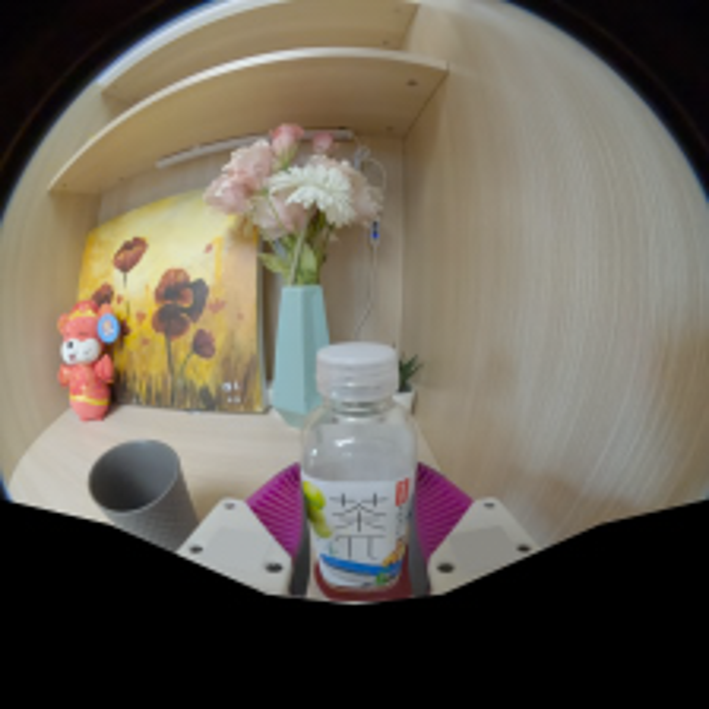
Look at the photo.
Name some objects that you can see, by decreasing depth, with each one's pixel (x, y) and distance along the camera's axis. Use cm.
- small potted plant: [409, 365]; 39.6 cm
- yellow poppy painting: [178, 276]; 38.5 cm
- light blue vase: [302, 330]; 33.9 cm
- pink and white flower: [365, 197]; 33.6 cm
- pink and white flower: [276, 216]; 30.9 cm
- pink and white flower: [324, 140]; 30.2 cm
- pink and white flower: [248, 169]; 25.0 cm
- pink and white flower: [286, 140]; 24.8 cm

